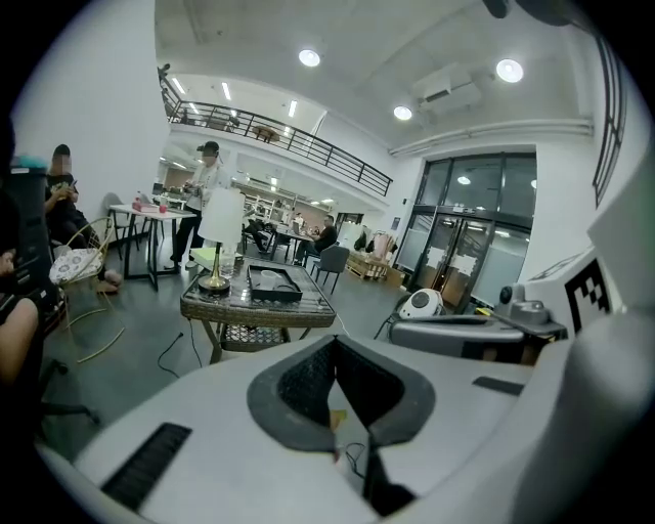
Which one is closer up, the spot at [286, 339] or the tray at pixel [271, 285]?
The tray at pixel [271, 285]
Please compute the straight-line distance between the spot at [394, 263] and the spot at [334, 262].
3.44 metres
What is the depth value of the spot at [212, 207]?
0.41 metres
